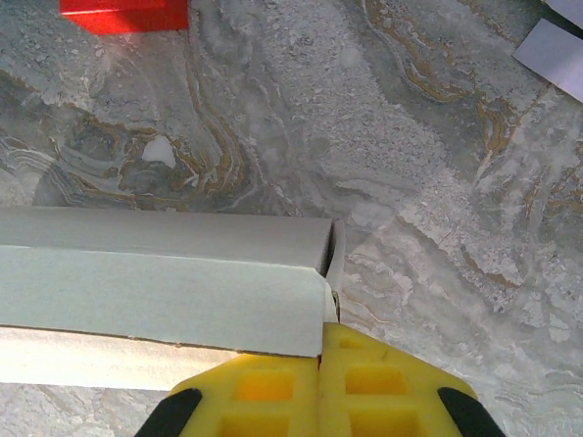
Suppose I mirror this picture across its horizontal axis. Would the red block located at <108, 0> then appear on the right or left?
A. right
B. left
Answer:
B
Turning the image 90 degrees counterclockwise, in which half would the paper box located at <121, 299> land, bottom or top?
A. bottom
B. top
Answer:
A
